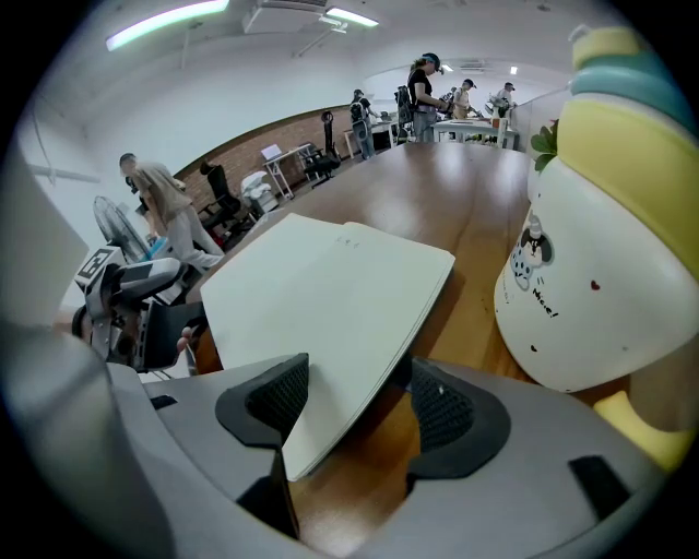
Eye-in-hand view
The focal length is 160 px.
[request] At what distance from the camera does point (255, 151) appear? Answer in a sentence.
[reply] I'd say 226.7 cm.
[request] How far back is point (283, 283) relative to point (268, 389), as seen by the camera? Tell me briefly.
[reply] Looks like 11.5 cm.
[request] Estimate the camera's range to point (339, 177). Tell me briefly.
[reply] About 42.4 cm from the camera.
